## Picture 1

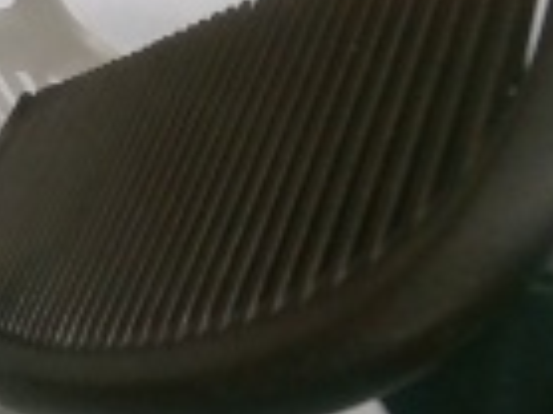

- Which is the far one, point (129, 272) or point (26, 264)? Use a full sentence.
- Comparing point (129, 272) with point (26, 264), the object at greater depth is point (26, 264).
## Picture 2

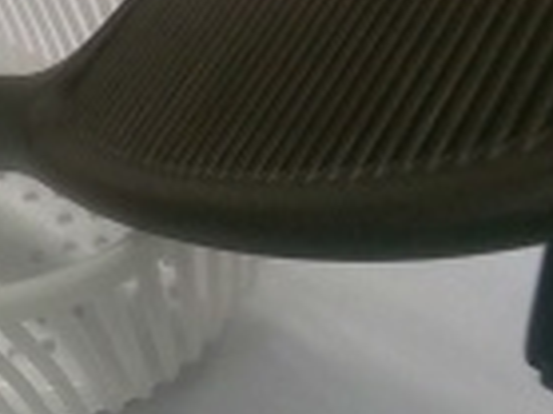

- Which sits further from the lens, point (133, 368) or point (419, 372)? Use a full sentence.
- Between point (419, 372) and point (133, 368), the greater distance from the camera belongs to point (419, 372).
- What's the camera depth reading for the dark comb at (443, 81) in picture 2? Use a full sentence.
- The dark comb at (443, 81) in picture 2 appears at a camera distance of 93 millimeters.
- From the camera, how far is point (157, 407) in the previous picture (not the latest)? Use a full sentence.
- The distance from the camera to point (157, 407) in the previous picture (not the latest) comes out to 73 millimeters.
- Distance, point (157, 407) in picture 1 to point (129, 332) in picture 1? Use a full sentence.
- Measured point to point, point (157, 407) in picture 1 and point (129, 332) in picture 1 are 7 millimeters apart.
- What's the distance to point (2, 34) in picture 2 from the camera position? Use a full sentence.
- As far as I can tell, point (2, 34) in picture 2 is 228 millimeters from the camera.
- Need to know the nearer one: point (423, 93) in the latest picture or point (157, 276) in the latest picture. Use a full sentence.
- From the camera's viewpoint, the closer of point (423, 93) in the latest picture and point (157, 276) in the latest picture is point (423, 93) in the latest picture.
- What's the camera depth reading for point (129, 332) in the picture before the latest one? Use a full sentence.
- From the lens, point (129, 332) in the picture before the latest one is about 76 millimeters away.
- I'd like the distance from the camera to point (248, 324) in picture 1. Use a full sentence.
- Seen from the camera, point (248, 324) in picture 1 lies at a depth of 58 millimeters.
